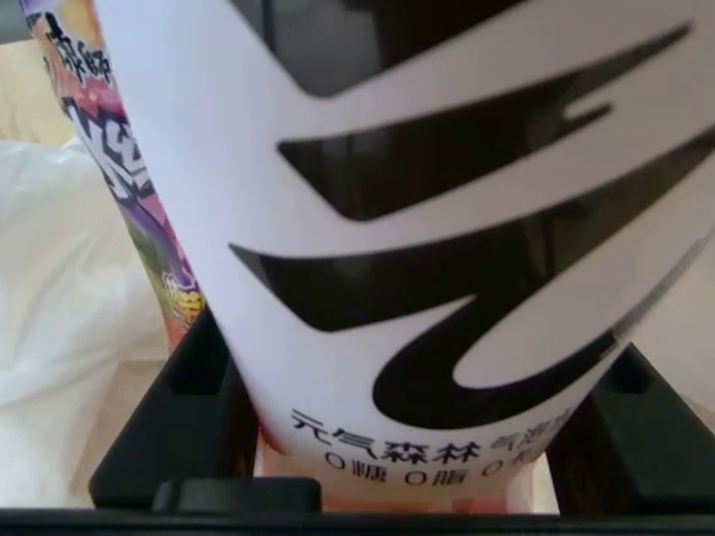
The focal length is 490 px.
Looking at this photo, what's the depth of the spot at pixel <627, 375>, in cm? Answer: ~8.6 centimetres
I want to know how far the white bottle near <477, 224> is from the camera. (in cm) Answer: ~4.5 centimetres
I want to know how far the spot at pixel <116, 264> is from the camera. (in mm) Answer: ~205 millimetres
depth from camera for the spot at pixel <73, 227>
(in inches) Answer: ~7.5 inches
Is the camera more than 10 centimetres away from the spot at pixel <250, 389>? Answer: nope
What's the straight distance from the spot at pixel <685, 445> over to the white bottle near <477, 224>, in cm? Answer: ~5.5 centimetres
